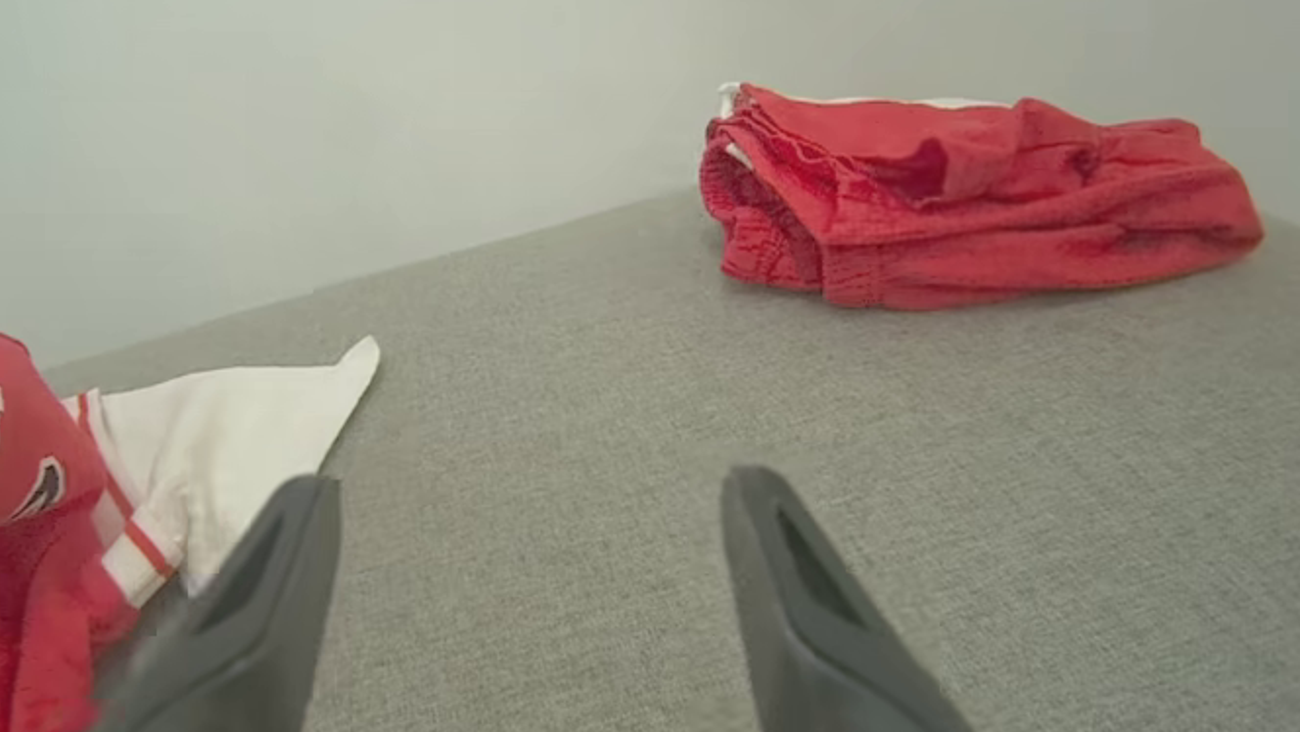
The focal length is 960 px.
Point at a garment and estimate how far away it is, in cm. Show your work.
Pixel: (889, 202)
Endpoints: (702, 190), (1257, 220)
Size in pixels = sqrt((1257 - 702)^2 + (220 - 190)^2) = 556 px
True size ≈ 18.7 cm
Depth = focal length * true size / size in pixels = 960 * 18.7 / 556 = 32.3 cm
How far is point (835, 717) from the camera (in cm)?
8.0
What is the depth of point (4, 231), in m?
0.589
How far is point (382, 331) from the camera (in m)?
0.394
